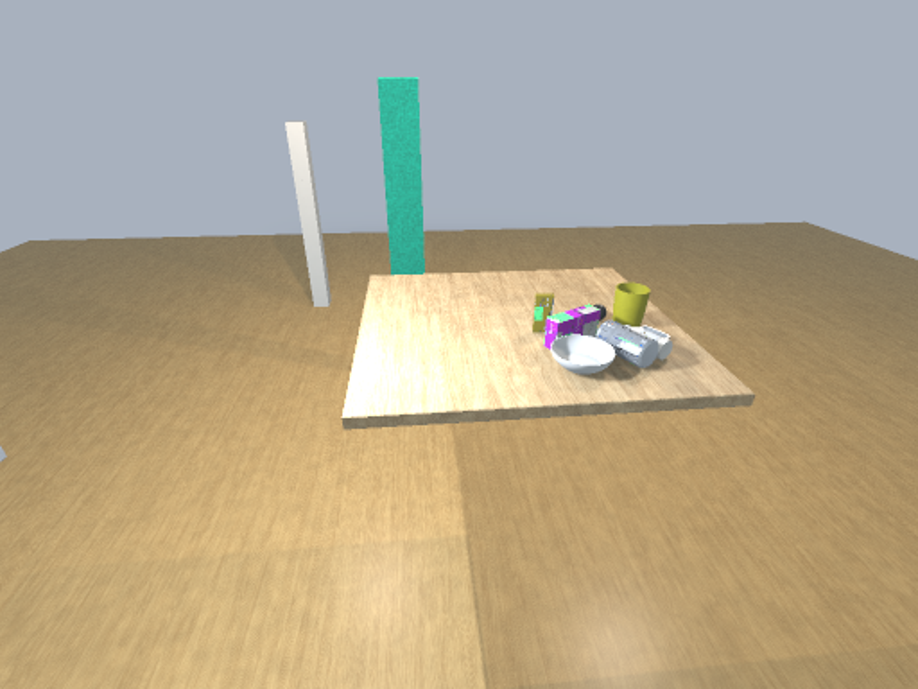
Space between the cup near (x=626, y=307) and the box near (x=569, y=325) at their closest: 75 mm
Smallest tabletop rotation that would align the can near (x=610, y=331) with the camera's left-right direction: 56°
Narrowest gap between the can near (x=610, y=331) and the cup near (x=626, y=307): 70 mm
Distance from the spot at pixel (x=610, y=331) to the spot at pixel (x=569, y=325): 89 mm
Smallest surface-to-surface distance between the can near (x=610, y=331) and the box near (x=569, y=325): 34 mm
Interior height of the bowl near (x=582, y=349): 34 mm
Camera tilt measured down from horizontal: 29°
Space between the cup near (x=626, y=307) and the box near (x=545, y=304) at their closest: 160 mm
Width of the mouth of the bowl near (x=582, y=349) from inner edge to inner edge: 129 mm
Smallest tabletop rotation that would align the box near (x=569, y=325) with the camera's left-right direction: 33°
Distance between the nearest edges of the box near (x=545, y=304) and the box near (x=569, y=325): 41 mm
